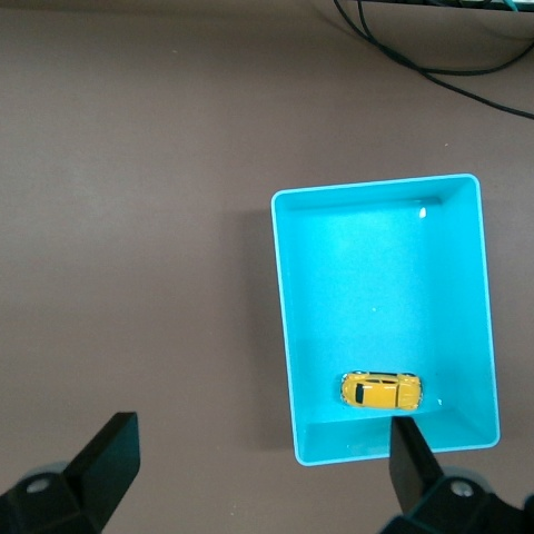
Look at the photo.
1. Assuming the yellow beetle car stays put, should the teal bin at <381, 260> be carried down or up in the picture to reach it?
down
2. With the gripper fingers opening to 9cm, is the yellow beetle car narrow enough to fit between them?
yes
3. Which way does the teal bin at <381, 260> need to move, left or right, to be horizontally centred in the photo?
left
